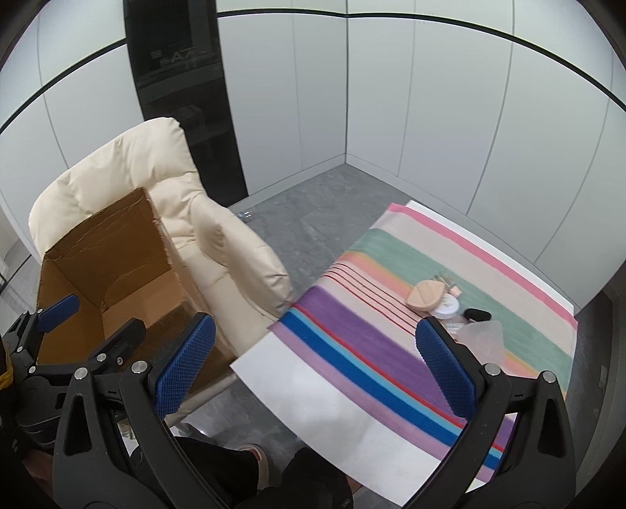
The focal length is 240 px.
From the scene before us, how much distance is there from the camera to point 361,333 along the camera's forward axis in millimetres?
347

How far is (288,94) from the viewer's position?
102.8 cm

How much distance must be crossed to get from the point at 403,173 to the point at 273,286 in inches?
46.83

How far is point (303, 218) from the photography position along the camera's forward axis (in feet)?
4.022

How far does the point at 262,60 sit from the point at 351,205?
88.5cm

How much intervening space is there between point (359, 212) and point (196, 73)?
3.394 ft

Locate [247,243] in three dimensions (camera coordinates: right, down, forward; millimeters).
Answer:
(-108, -6, 389)

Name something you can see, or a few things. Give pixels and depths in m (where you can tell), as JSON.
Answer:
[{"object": "dark glass column", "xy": [184, 90]}, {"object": "armchair", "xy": [219, 250], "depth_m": 0.464}, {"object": "striped cloth", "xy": [391, 344], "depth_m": 0.331}, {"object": "tan round case", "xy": [424, 295], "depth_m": 0.351}, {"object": "table", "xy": [313, 395], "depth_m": 0.286}, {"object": "white jar", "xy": [446, 309], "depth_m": 0.332}]

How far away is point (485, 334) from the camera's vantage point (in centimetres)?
28.3

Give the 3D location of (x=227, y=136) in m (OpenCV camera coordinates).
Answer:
(-0.394, -0.506, 0.974)

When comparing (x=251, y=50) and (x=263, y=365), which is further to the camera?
(x=251, y=50)

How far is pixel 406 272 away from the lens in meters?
0.419

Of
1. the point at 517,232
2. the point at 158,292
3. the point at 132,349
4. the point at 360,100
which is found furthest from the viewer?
the point at 360,100

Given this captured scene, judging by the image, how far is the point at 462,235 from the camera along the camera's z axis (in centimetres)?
47.8

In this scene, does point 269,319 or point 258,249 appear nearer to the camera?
point 258,249

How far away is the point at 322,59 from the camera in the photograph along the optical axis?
99.9 cm

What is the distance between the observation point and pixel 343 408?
0.890ft

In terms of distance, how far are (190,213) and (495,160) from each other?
118.1 centimetres
